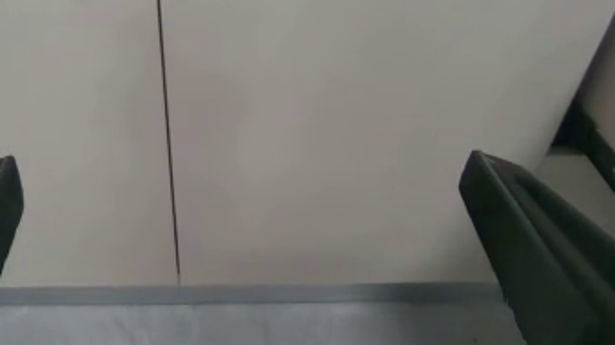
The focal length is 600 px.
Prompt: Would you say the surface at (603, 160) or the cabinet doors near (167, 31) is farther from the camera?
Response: the surface at (603, 160)

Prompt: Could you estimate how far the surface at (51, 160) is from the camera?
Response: ~0.601 m

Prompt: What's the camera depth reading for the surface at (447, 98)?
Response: ~0.634 m

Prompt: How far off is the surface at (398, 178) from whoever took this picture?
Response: ~0.702 m

